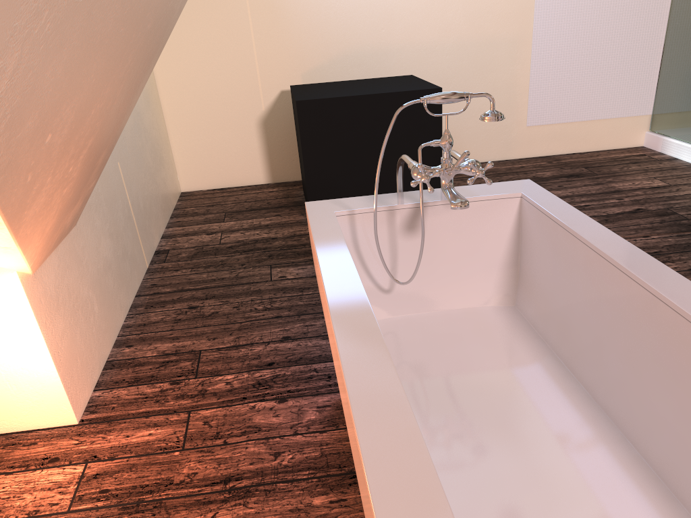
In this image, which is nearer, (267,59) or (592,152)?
(267,59)

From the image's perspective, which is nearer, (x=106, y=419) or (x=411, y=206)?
(x=411, y=206)

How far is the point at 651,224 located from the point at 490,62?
1.92 metres

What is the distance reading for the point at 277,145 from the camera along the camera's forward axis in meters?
4.70

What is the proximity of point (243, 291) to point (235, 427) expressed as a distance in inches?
42.3

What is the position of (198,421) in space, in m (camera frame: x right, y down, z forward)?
(-0.51, 0.48, 2.07)

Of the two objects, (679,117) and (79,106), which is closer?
(79,106)

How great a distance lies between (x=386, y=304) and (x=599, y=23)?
3757 millimetres

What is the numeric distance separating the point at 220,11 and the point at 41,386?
10.5 feet

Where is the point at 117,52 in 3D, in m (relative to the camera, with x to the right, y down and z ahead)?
(-0.51, -0.51, 1.34)

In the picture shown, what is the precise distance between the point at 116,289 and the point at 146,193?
40.8 inches

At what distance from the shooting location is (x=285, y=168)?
4796mm

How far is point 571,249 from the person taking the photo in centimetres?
166

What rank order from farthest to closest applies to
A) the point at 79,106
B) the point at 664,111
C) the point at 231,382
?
the point at 664,111 → the point at 231,382 → the point at 79,106

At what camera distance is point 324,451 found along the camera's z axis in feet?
6.22

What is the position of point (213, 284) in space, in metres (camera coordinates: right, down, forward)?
(-0.68, 0.01, 3.10)

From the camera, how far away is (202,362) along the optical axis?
2.41m

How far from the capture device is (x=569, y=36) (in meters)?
4.60

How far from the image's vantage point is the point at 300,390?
2197 millimetres

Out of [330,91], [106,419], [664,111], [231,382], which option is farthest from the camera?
[664,111]

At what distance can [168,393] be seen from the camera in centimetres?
224

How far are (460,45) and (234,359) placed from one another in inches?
129

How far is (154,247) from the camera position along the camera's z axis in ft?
11.8
